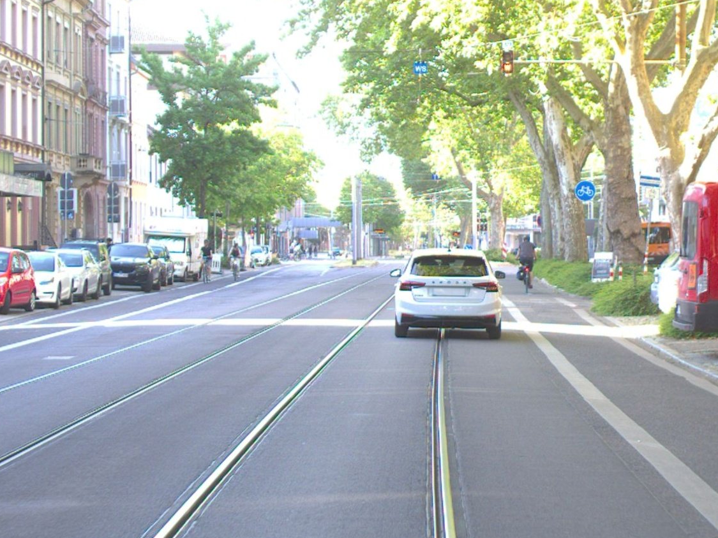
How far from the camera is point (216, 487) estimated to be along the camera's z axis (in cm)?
1366

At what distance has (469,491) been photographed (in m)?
13.3

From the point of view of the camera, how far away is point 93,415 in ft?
62.8

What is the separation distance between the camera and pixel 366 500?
42.3ft

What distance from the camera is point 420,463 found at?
14931 millimetres

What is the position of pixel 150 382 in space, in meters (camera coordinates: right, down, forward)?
(-2.26, 1.23, 23.88)

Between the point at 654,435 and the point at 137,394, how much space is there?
19.8 feet

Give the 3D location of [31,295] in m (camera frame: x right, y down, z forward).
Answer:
(-7.66, 0.61, 51.44)

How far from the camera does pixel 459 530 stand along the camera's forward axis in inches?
469

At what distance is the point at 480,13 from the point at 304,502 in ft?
157

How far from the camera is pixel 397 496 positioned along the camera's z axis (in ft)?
42.8

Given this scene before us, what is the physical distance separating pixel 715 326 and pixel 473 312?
4.74 metres

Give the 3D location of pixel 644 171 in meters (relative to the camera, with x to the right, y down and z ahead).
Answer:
(8.40, -2.84, 64.19)

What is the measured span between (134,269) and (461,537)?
6606cm

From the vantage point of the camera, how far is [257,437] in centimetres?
1704

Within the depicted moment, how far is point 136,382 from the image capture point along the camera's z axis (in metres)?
24.0
